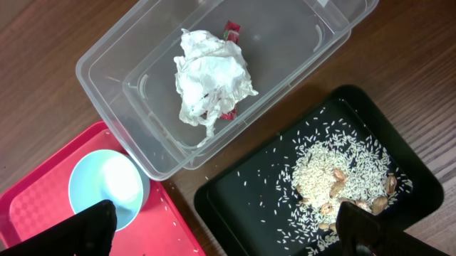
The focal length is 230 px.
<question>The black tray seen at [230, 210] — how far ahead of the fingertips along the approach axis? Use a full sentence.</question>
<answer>The along-axis distance from the fingertips to the black tray seen at [230, 210] works out to 19.4 centimeters.</answer>
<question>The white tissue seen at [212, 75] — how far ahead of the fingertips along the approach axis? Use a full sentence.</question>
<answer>The along-axis distance from the fingertips to the white tissue seen at [212, 75] works out to 24.1 centimeters.</answer>
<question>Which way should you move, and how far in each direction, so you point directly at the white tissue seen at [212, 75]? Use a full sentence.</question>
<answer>Aiming the tool tip at the white tissue seen at [212, 75] without moving forward requires 2.0 centimeters to the left and 0.5 centimeters up.</answer>
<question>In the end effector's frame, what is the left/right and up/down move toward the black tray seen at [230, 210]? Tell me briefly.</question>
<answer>You'd move 0.6 centimeters to the right and 19.0 centimeters down.</answer>
